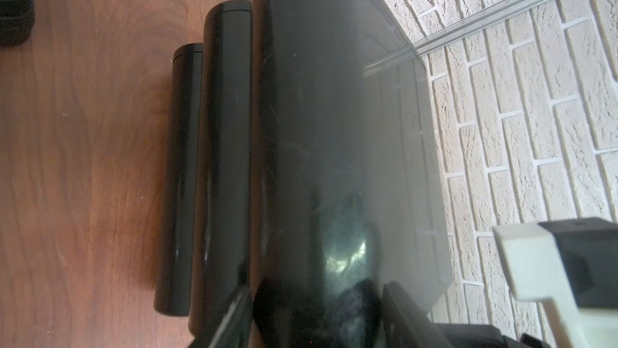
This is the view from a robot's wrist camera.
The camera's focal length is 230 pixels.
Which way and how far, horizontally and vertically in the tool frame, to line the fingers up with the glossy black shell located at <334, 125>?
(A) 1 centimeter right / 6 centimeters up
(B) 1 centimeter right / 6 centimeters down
(A)
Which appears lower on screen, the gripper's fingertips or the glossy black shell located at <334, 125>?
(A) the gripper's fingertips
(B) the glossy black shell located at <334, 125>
(A)
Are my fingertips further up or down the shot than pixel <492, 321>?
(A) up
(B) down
(A)
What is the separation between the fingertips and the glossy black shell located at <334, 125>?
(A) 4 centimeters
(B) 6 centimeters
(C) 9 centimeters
(B)
